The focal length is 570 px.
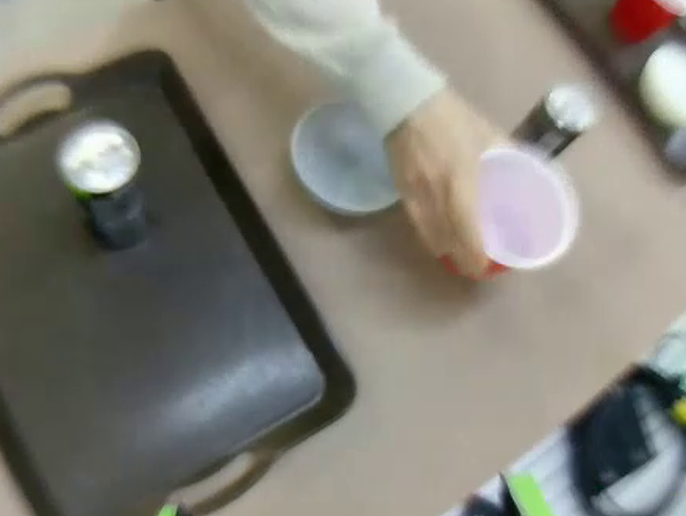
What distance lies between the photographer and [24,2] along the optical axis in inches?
62.83

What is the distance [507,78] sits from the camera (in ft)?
2.07

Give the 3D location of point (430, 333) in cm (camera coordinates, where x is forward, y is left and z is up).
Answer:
(50.1, -7.9, -6.7)

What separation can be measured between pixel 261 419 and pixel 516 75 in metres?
0.48

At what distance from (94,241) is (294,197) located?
18.2cm

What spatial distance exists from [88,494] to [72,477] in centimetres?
1.9

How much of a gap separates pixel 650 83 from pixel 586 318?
13.04 inches

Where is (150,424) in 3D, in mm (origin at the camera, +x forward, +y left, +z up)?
(419, 152, -131)

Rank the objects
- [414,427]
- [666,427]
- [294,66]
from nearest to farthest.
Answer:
[414,427]
[294,66]
[666,427]

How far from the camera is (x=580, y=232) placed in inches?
22.85

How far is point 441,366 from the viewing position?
493mm

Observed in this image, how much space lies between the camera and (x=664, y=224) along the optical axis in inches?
24.49

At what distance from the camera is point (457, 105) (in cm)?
43.4

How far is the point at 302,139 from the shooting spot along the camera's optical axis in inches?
19.43

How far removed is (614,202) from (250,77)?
429 mm

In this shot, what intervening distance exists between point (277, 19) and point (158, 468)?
36.8 cm

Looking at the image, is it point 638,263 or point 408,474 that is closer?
point 408,474

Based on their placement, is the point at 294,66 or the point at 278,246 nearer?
the point at 278,246

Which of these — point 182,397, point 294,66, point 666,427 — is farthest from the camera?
point 666,427

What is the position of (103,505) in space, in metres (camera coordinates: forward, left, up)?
(0.390, 0.188, -0.194)

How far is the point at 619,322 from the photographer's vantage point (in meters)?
0.56

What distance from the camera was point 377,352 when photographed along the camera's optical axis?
0.48 meters

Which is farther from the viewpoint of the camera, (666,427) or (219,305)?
(666,427)
